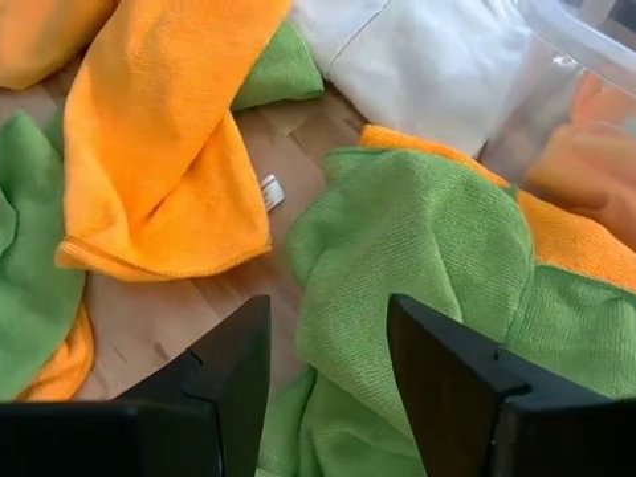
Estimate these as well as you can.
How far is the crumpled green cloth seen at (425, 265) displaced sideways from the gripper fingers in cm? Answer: right by 5.9 cm
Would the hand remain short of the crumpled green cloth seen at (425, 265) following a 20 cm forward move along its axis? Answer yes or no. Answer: no
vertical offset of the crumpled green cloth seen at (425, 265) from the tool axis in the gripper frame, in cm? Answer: down by 3.7 cm
